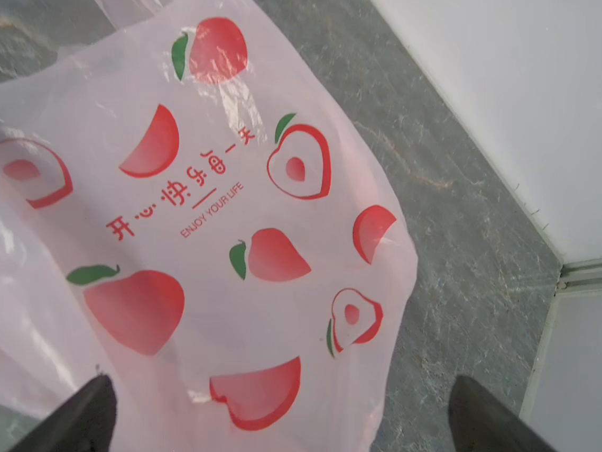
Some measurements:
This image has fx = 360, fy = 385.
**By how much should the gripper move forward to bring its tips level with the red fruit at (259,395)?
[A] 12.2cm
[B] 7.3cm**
A

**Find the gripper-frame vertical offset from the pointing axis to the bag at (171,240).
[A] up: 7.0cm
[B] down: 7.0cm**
B

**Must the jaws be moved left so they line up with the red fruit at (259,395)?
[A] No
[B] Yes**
B

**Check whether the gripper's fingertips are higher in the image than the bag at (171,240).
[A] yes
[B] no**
B

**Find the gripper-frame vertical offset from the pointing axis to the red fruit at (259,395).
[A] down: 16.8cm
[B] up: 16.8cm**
A

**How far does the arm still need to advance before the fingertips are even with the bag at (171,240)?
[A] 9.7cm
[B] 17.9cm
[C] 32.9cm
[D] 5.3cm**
B

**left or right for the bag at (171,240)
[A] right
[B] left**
B

